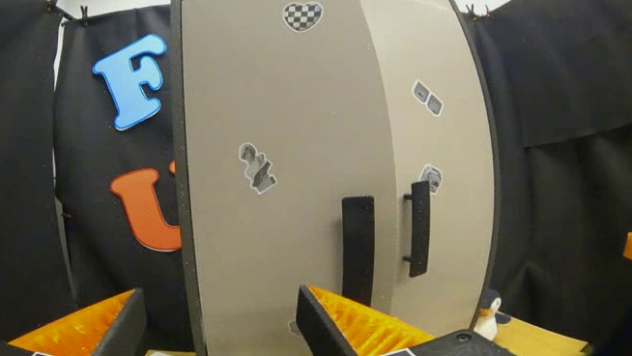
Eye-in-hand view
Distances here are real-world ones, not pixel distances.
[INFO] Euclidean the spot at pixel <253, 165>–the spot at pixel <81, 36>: 100 cm
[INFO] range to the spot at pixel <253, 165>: 34 cm
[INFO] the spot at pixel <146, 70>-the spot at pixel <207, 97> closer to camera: The spot at pixel <207, 97>
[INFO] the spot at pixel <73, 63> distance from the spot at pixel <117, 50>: 17 cm
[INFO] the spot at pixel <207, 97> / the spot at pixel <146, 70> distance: 69 cm
